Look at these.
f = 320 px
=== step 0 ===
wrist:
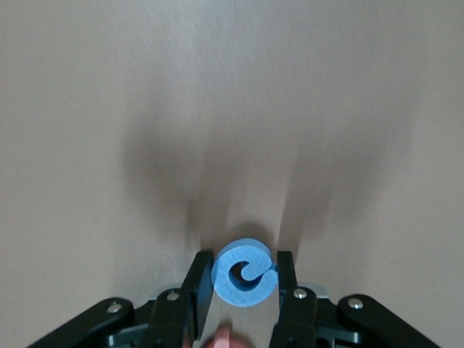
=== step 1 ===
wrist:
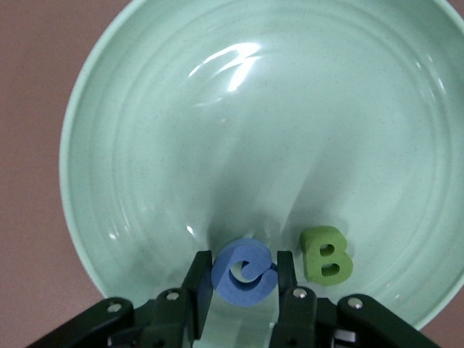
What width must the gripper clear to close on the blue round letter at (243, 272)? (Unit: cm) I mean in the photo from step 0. 3.0 centimetres
